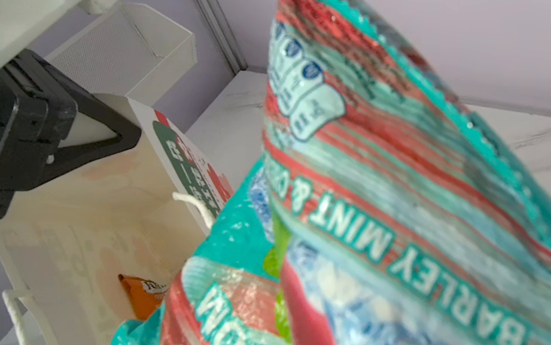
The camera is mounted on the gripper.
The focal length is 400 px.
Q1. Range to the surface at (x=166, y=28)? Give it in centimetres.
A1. 71.0 cm

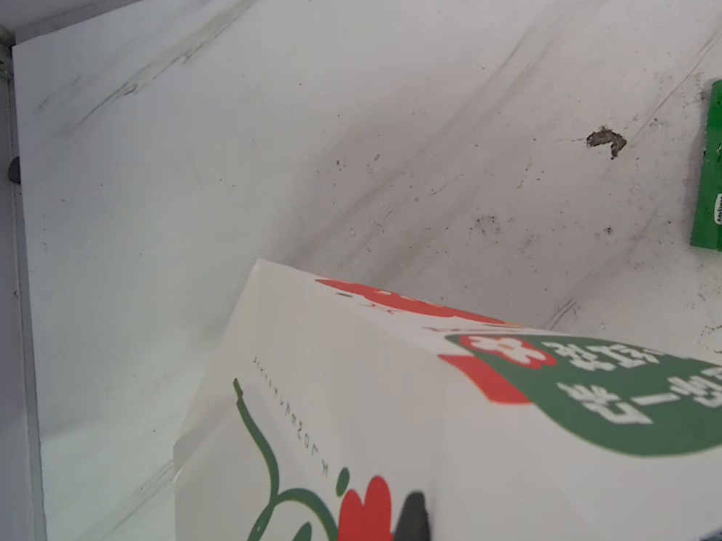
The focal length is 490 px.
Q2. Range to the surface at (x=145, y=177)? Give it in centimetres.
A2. 48.6 cm

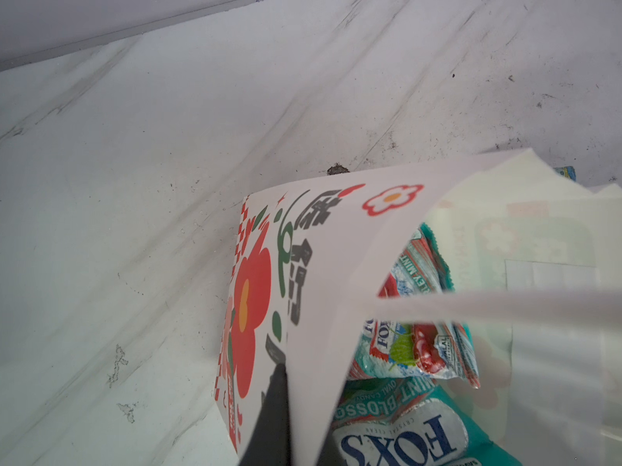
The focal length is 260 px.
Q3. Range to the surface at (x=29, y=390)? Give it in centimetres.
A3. 30.3 cm

